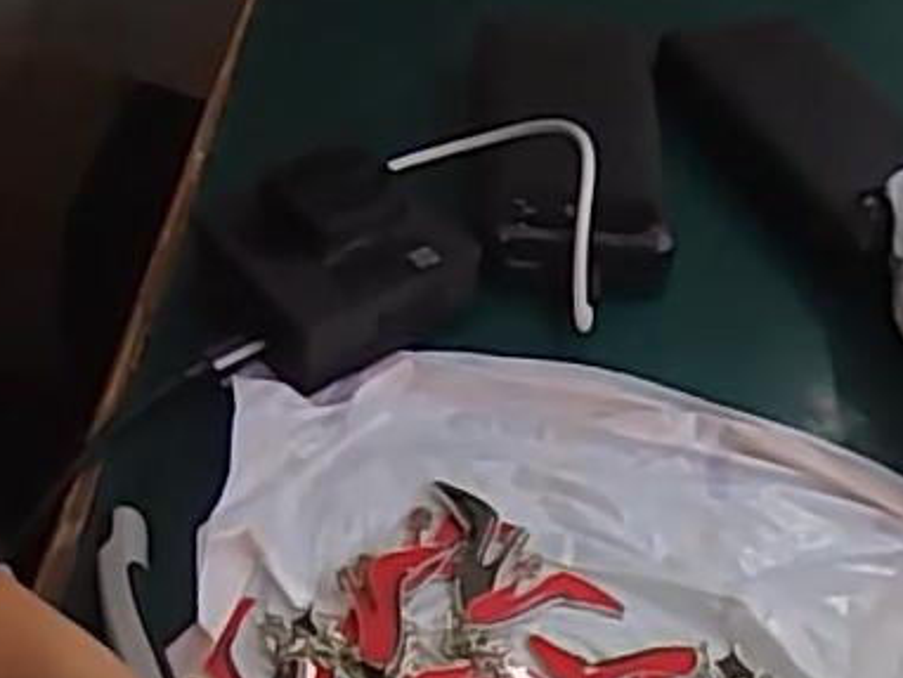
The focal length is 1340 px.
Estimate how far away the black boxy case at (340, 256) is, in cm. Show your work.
Edges: (271, 372), (455, 222)
Real size: about 8.1 cm
Apparent size = sqrt((455 - 271)^2 + (372 - 222)^2) = 237 px
Depth = focal length * real size / apparent size = 1340 * 8.1 / 237 = 45.8 cm
